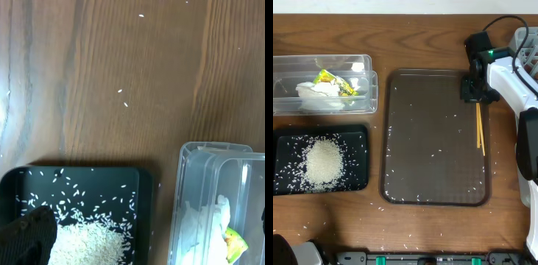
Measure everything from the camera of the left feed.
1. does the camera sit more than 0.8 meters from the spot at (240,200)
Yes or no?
no
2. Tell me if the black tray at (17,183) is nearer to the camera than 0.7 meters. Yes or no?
yes
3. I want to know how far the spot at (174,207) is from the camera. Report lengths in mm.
I'd say 390 millimeters.
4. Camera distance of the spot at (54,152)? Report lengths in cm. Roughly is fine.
Maybe 34 centimeters.
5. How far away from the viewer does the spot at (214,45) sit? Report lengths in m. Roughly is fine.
That's 0.38 meters.
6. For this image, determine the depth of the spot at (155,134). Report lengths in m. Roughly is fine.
Roughly 0.37 meters from the viewpoint.
